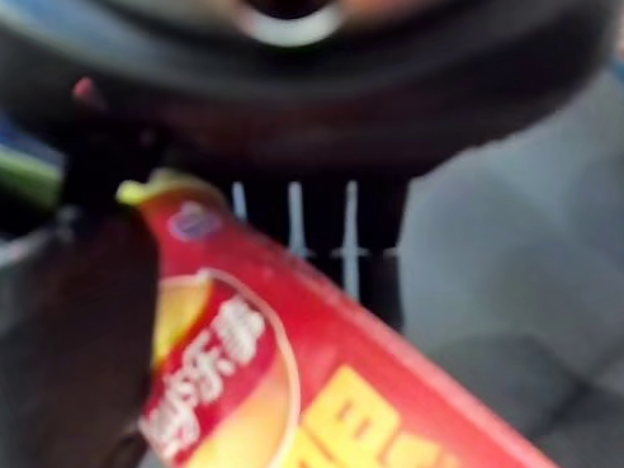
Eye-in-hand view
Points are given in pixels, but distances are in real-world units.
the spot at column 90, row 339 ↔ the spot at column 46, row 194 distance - 1.0 inches
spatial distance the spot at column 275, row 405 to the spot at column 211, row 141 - 2.1 inches
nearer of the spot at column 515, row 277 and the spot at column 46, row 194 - The spot at column 46, row 194
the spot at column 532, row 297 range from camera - 10.3 inches
